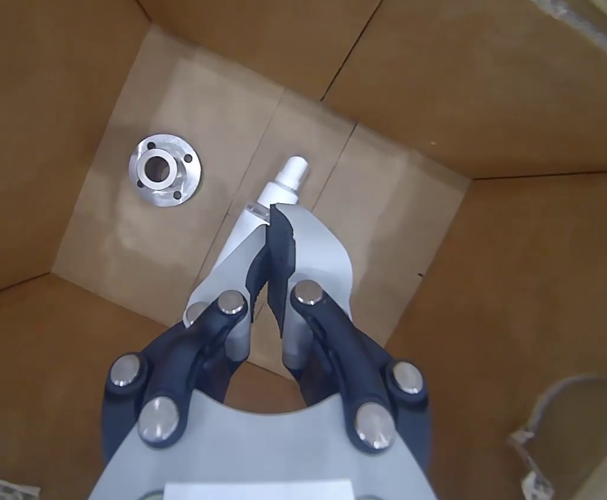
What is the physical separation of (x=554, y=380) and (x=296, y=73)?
22.0cm

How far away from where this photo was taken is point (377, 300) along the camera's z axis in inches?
9.99

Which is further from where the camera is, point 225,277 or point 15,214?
point 15,214

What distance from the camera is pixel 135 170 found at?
203mm

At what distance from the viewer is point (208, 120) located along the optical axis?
211mm

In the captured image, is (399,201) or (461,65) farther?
(399,201)

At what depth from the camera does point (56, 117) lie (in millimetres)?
149

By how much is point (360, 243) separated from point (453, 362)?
0.10 m

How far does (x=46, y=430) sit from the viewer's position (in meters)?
0.12

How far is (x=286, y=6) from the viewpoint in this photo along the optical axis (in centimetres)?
12.2

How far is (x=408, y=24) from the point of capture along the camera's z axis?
10.8 centimetres

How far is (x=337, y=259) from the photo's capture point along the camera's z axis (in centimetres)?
10.2

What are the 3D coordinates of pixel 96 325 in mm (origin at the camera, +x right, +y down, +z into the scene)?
(-152, 56, 193)

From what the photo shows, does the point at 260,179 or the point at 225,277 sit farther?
the point at 260,179

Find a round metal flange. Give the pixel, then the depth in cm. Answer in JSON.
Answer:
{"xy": [164, 169], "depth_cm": 20.4}

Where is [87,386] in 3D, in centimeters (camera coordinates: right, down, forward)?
(-12.1, 7.8, 14.8)

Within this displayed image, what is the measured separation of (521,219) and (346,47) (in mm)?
147

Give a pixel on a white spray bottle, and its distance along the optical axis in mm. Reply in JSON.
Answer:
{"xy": [286, 177], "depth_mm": 208}

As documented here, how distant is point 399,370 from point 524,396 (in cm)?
11.5
